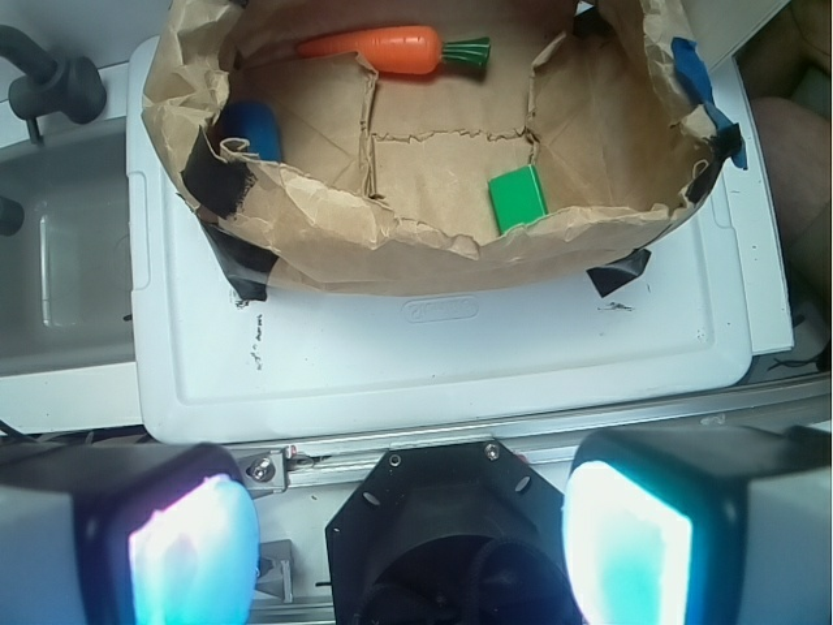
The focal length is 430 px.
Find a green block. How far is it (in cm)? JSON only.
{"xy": [521, 199], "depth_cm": 26.1}
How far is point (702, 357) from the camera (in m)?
0.269
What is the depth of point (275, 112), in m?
0.290
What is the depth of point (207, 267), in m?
0.283
